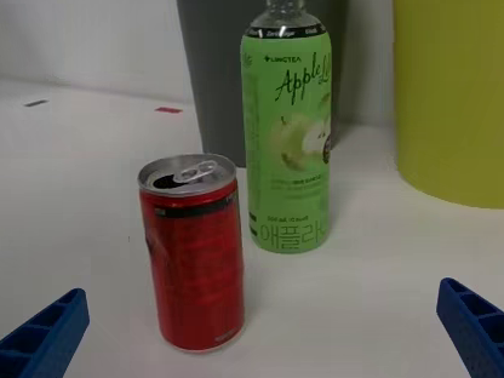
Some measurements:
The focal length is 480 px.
nearest to cam (the red can|the green Apple bottle) - The red can.
real distance the red can at pixel x=193, y=252 to the green Apple bottle at pixel x=286, y=124 - 11.7 centimeters.
the red can width (real) - 5.1 centimeters.
